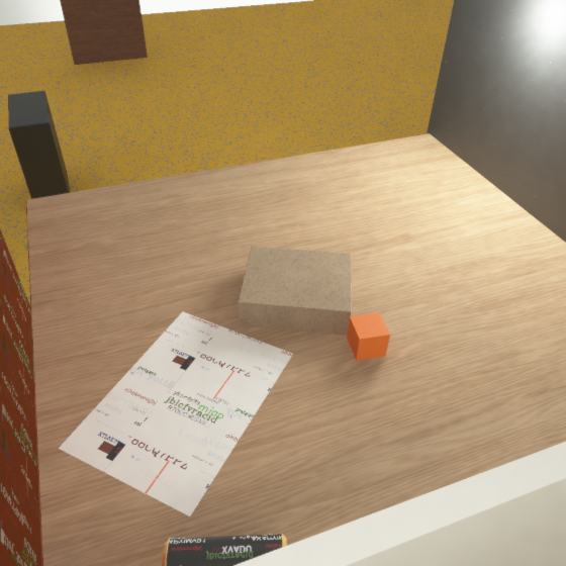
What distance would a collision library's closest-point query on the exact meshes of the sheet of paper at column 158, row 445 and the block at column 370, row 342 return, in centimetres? 9.4 centimeters.
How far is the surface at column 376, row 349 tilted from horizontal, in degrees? 90°.
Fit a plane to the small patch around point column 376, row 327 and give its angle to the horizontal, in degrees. 0°.
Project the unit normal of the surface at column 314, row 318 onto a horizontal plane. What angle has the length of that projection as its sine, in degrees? 90°.
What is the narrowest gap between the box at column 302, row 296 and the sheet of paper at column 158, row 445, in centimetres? 1.4 centimeters.
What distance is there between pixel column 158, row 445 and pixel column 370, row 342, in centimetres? 34.5 centimeters.
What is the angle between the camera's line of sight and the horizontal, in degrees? 41°.
